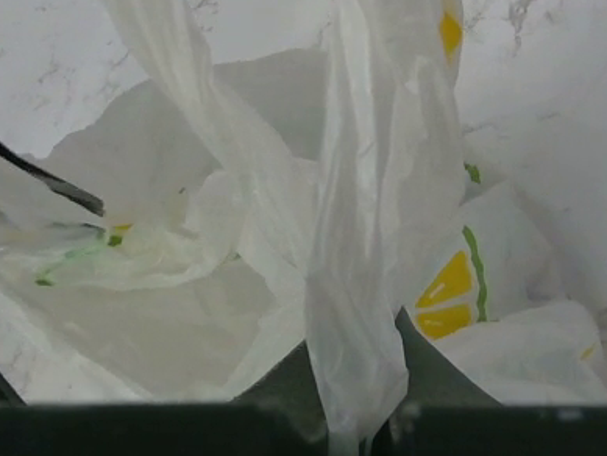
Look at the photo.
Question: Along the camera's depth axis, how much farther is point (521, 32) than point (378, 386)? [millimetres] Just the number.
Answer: 305

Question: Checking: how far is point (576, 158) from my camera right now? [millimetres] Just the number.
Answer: 353

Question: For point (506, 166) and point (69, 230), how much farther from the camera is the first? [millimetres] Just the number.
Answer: 182

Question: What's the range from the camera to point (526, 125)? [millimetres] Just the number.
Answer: 372

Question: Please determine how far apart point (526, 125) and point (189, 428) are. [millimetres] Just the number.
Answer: 375

